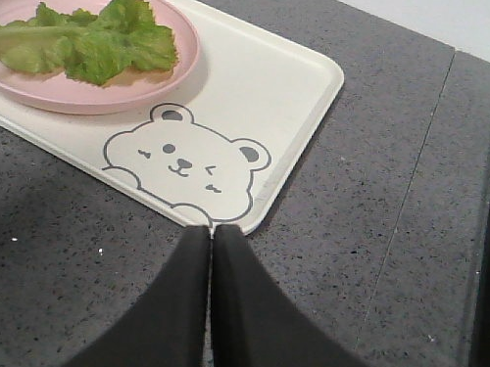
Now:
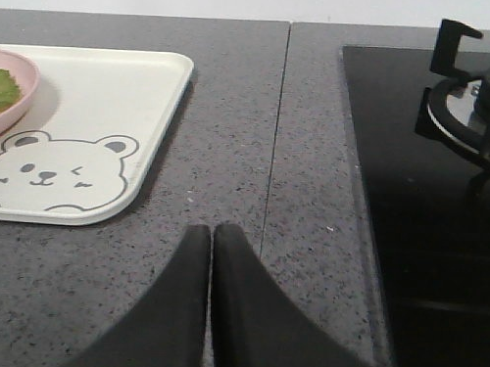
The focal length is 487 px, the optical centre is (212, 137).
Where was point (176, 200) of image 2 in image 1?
[292, 240]
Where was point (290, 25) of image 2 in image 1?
[454, 54]
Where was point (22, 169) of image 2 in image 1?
[163, 148]
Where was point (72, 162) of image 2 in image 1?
[207, 158]
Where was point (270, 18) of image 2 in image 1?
[436, 38]
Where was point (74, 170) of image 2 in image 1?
[208, 168]
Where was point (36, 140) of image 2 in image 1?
[180, 118]
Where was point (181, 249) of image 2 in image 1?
on the gripper
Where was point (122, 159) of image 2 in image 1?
[253, 171]
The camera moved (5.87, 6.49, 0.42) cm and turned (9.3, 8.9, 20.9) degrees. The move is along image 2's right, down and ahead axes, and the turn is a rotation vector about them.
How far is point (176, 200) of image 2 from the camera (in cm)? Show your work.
Same point in image 1: (292, 240)
Lens distortion: small
With the camera's turn undone = (292, 240) rotated by (-9.3, -8.9, -20.9) degrees = (266, 299)
Disparity in y = 299 - 200 = 99 px
Pixels from centre = 299 - 137 = 162 px
Depth = (focal length · move down - pixels from centre · move ahead) / disparity = (487 · 6.49 - 162 · 0.42) / 99 = (3160.63 - 68.04) / 99 = 3092.59 / 99 = 31.2 cm
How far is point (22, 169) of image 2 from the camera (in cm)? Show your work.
Same point in image 1: (163, 148)
Lens distortion: small
With the camera's turn undone = (163, 148) rotated by (-9.3, -8.9, -20.9) degrees = (107, 260)
Disparity in y = 260 - 169 = 91 px
Pixels from centre = 260 - 137 = 123 px
Depth = (focal length · move down - pixels from centre · move ahead) / disparity = (487 · 6.49 - 123 · 0.42) / 91 = (3160.63 - 51.66) / 91 = 3108.97 / 91 = 34.2 cm
